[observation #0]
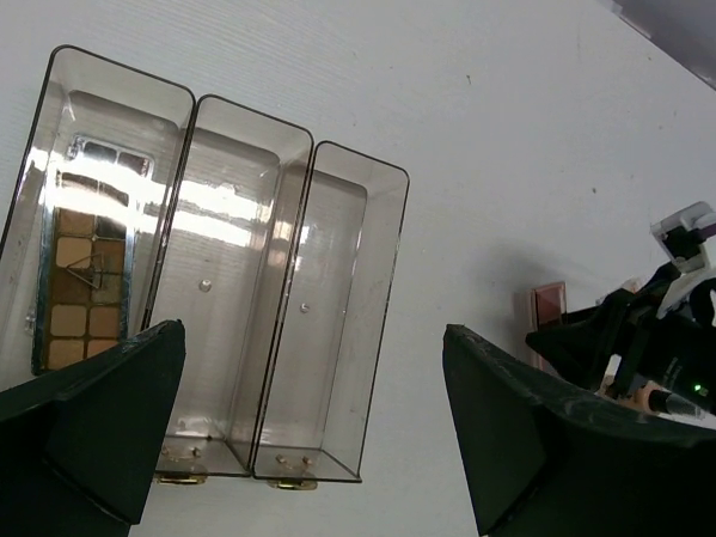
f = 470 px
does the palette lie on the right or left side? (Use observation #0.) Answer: left
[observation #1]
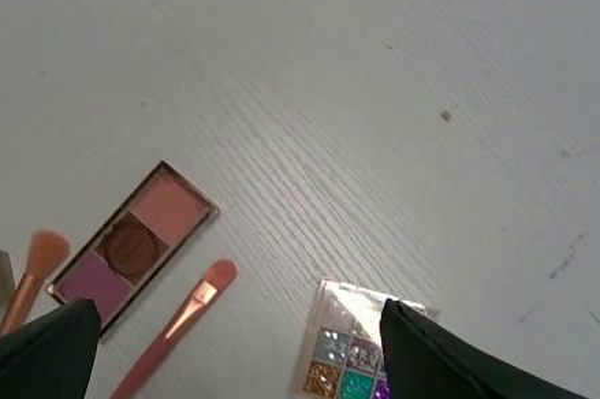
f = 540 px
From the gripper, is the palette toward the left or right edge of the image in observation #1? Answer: left
